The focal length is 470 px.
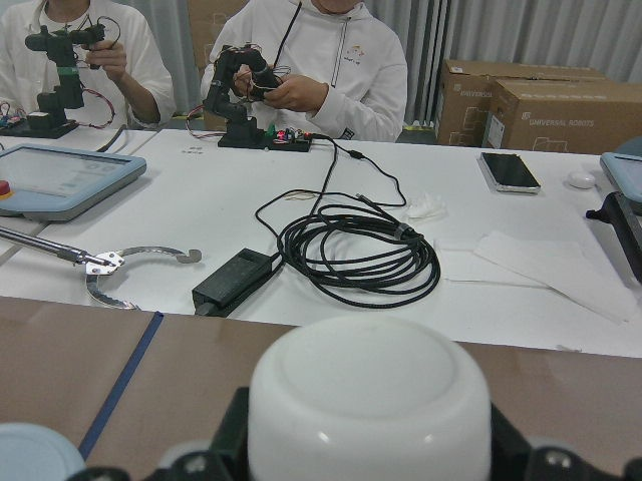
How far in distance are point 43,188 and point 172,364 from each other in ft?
1.709

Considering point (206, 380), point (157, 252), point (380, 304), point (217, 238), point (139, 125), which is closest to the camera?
point (206, 380)

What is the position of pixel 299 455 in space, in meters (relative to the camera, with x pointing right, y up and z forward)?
(-0.005, -0.048, 0.104)

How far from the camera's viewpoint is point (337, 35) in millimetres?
1276

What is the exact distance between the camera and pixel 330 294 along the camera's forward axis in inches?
23.29

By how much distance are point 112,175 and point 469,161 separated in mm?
690

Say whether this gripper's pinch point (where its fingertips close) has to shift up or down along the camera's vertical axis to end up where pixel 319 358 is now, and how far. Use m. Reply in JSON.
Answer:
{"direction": "up", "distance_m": 0.026}

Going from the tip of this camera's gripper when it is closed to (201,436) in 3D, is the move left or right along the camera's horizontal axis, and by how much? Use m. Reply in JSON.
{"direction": "left", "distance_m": 0.102}

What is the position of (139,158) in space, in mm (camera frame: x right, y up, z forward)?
(-337, 151, 858)

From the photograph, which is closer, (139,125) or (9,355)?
(9,355)

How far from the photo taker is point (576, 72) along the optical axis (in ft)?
9.155

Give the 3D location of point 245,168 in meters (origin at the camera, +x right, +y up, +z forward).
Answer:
(-0.154, 0.142, 0.923)

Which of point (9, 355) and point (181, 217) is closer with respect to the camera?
point (9, 355)

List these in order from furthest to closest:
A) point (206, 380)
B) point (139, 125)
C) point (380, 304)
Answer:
point (139, 125) → point (380, 304) → point (206, 380)

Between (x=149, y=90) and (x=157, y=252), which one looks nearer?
(x=157, y=252)

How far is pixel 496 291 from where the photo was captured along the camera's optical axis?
0.616 m

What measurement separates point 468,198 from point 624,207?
0.779 ft

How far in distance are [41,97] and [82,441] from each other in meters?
0.936

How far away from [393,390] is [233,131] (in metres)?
0.961

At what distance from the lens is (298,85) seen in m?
1.189

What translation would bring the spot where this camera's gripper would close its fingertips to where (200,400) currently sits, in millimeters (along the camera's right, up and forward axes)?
(-109, -69, 209)

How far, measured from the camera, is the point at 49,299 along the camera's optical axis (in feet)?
1.912

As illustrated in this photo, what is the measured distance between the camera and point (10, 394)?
0.370 meters

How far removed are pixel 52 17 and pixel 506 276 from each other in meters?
1.426

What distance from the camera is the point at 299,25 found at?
128.9 centimetres

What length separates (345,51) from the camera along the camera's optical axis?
1276 millimetres

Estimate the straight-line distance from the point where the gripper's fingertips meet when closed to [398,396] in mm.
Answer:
52
